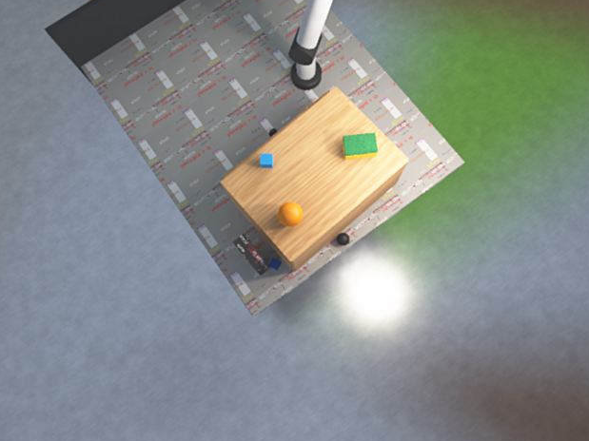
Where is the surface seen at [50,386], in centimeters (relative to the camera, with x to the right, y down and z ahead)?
(-106.7, 72.7, 215.7)

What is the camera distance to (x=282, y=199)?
1318 mm

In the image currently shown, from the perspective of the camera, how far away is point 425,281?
2197mm

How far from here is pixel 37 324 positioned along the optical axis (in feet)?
7.295

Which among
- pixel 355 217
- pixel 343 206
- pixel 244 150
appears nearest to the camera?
pixel 343 206

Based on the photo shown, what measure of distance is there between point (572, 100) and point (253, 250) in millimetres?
1915

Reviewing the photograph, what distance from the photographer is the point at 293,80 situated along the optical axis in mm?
1583

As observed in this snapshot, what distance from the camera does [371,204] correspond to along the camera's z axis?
149.6 cm

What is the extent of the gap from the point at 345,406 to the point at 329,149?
1239mm

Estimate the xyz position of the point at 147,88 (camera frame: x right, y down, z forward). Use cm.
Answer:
(-48.7, -43.8, 163.3)

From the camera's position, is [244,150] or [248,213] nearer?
[248,213]

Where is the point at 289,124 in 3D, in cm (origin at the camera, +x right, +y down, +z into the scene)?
(-1.3, -27.2, 138.2)

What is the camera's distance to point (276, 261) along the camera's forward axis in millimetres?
1451

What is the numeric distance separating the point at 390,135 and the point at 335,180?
34.5 cm

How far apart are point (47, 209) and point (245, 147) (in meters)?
1.301

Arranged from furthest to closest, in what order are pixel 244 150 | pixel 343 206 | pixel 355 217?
pixel 244 150 → pixel 355 217 → pixel 343 206

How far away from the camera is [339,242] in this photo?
145.5 cm

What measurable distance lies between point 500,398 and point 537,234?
74.4 cm

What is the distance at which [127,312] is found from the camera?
7.282ft

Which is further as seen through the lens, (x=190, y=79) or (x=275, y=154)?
(x=190, y=79)

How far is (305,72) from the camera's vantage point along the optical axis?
5.043 feet

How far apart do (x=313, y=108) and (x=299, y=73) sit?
0.801ft
